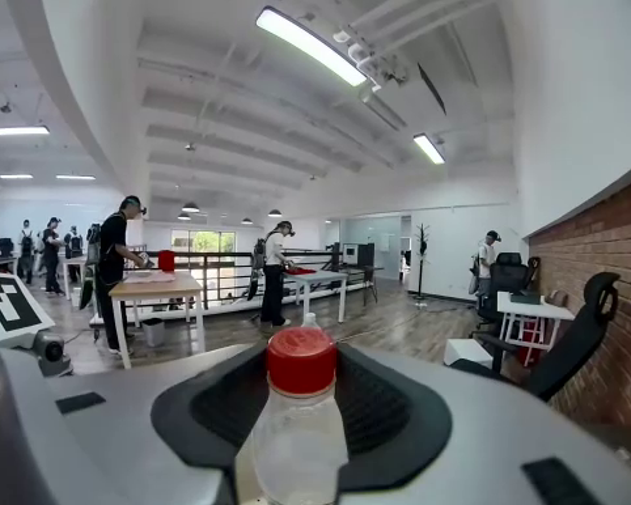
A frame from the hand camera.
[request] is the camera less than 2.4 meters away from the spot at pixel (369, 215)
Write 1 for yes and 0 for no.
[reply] 0
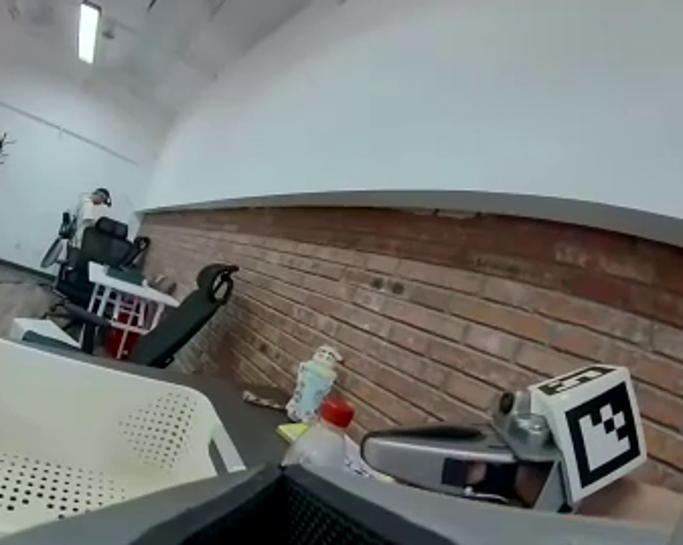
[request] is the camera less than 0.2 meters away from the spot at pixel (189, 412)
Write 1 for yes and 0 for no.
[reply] 0
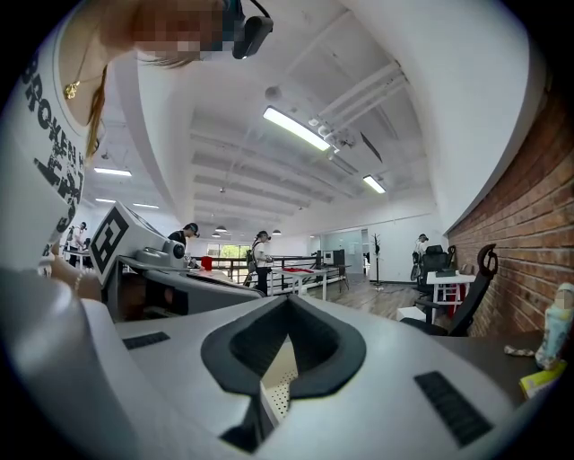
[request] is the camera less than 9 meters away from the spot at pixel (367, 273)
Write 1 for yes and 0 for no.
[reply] 1
